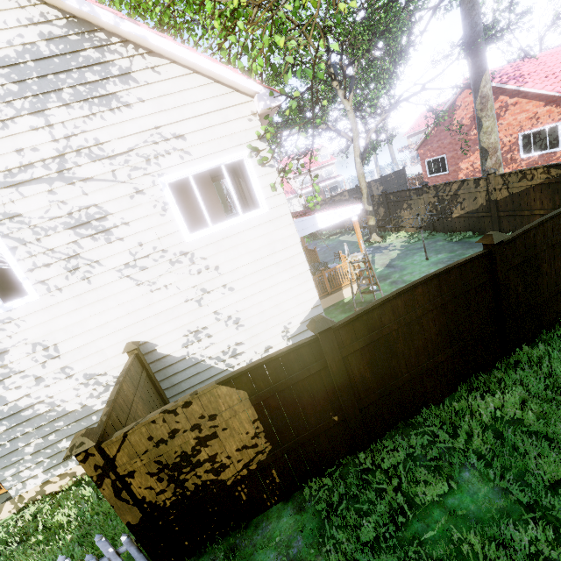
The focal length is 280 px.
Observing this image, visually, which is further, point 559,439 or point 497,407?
point 497,407

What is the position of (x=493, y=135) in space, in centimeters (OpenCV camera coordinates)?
(992, -677, 1309)

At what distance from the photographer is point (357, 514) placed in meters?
3.90

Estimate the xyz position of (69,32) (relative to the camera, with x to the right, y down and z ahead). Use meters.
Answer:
(-3.71, -4.36, 4.94)

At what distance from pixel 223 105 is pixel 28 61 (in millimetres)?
3326

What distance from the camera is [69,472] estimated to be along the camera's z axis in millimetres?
6328

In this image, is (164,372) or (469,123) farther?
(469,123)

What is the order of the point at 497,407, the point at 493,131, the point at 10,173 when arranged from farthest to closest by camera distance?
the point at 493,131, the point at 10,173, the point at 497,407

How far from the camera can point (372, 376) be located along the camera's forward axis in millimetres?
4508

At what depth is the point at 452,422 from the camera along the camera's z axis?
184 inches

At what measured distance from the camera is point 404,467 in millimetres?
4262

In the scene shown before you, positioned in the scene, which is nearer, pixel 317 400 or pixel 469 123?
pixel 317 400

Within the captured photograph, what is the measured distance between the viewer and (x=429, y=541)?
3.37 meters

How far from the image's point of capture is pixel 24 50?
481 centimetres

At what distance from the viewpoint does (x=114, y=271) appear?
19.2ft

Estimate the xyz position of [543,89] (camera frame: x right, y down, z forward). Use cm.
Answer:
(1354, -980, 1441)

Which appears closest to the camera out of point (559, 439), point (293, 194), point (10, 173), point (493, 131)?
point (559, 439)

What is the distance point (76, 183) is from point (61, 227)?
0.89m

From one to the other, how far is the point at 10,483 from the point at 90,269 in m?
4.93

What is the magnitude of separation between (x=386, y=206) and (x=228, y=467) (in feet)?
52.3

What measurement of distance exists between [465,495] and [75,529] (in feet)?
21.1

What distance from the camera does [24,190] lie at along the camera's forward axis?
5.16 m

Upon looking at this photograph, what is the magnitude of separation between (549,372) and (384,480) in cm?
350
